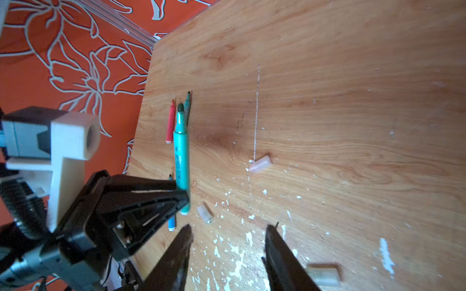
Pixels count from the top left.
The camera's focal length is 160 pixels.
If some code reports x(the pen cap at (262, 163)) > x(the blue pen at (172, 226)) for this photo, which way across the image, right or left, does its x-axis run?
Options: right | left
right

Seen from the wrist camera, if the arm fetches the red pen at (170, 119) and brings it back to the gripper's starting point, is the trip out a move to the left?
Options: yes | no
yes

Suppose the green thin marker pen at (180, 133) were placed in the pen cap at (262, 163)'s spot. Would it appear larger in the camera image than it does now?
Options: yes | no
no

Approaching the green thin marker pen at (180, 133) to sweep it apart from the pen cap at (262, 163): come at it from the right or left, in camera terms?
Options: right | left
right

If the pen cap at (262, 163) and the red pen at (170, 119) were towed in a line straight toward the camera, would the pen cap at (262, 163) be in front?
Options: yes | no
yes

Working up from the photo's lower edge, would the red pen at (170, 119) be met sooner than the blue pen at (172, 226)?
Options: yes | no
no

